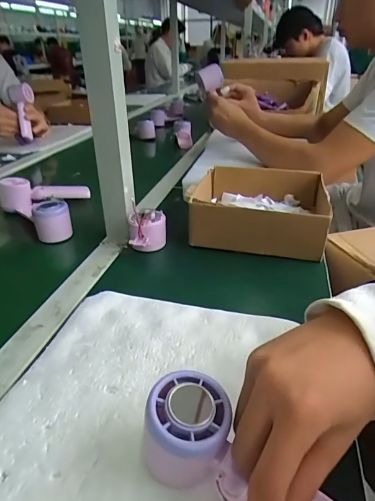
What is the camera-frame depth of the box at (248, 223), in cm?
61.8
